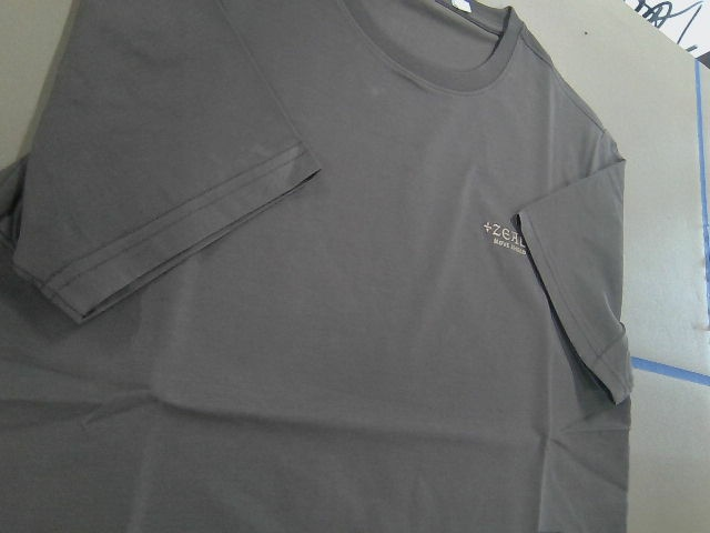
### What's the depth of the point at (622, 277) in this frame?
About 48.9 centimetres

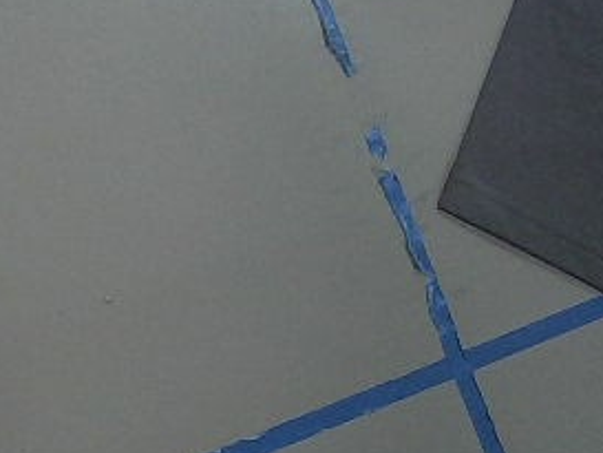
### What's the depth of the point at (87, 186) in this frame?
About 44.5 centimetres

